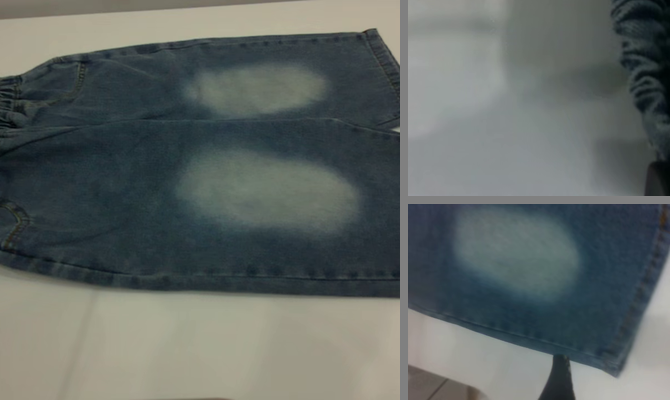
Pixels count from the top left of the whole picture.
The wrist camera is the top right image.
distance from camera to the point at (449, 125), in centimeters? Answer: 13.2 cm
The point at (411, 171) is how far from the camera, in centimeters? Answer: 13.3 cm
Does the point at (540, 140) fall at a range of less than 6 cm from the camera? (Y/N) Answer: N
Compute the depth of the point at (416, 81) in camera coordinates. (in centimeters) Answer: 12.9 cm
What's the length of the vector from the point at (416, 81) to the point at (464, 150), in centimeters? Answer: 2.6 cm
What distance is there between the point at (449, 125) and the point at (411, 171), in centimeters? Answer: 1.8 cm
